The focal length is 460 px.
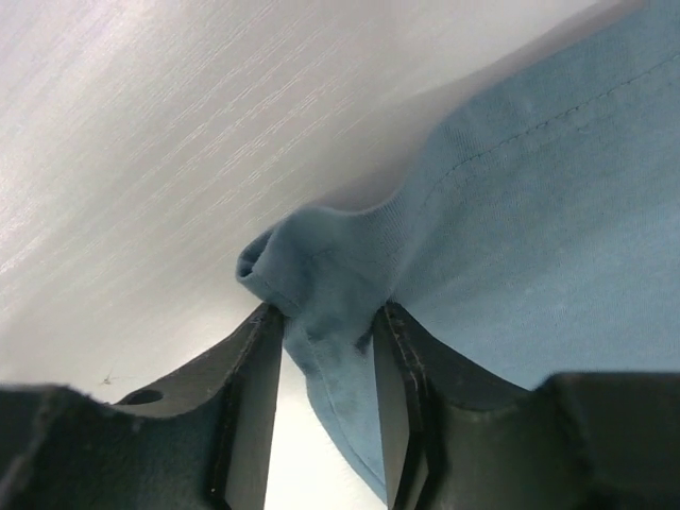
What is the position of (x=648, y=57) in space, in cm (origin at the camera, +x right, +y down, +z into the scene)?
(8.3, -5.3, 12.2)

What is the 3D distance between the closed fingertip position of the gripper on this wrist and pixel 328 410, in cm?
4.7

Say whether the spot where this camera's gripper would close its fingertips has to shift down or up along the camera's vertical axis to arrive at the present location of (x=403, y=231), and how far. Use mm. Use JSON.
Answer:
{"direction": "up", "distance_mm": 26}

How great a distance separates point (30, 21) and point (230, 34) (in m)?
0.048

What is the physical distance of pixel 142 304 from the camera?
15.0 centimetres

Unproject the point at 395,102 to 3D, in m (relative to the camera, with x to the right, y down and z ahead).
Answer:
(0.015, -0.040, 0.121)

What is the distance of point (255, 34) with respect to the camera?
0.369ft

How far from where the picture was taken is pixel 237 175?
13.0cm

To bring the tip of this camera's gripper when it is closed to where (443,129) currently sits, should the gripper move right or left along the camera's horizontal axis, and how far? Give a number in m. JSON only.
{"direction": "right", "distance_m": 0.031}

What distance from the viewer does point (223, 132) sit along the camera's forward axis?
0.124m

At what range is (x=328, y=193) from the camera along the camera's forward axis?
0.436 ft

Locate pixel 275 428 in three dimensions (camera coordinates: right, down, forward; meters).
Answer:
(-0.025, 0.068, 0.179)

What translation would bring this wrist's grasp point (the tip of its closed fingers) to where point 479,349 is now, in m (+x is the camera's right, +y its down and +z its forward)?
(0.055, 0.017, 0.022)

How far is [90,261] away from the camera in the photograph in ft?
0.464

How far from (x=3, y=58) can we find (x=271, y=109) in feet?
0.219

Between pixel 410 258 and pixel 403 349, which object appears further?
pixel 410 258

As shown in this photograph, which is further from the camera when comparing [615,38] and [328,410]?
[328,410]

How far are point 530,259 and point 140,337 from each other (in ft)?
0.440

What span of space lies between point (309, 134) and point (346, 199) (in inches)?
0.85

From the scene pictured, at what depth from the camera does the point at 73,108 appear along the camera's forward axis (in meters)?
0.119

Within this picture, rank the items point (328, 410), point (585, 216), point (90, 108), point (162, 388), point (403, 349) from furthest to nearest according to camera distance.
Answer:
point (328, 410)
point (585, 216)
point (90, 108)
point (403, 349)
point (162, 388)

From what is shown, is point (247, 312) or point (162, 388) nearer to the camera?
point (162, 388)

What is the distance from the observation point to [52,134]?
0.122m

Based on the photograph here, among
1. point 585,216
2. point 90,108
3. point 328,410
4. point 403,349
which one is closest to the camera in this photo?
point 403,349

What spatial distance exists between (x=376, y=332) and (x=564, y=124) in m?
0.079

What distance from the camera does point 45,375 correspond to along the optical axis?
163mm

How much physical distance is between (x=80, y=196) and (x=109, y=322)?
4.5 cm
